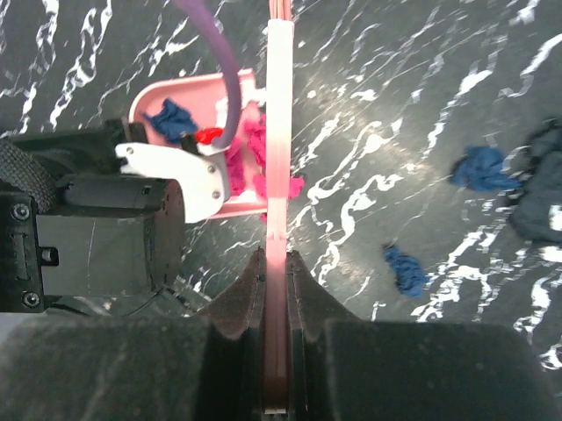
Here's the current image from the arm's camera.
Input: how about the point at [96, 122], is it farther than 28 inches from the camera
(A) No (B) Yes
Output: (A) No
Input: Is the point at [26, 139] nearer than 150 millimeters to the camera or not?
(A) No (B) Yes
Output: (A) No
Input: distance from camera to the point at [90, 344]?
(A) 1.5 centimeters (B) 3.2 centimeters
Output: (B) 3.2 centimeters
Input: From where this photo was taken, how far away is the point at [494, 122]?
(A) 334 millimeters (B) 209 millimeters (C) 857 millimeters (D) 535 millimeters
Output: (A) 334 millimeters
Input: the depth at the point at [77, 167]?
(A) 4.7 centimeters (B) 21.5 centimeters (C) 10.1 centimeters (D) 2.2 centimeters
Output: (B) 21.5 centimeters
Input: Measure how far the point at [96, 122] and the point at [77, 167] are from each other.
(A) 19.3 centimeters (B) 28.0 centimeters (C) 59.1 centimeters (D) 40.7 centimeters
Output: (A) 19.3 centimeters
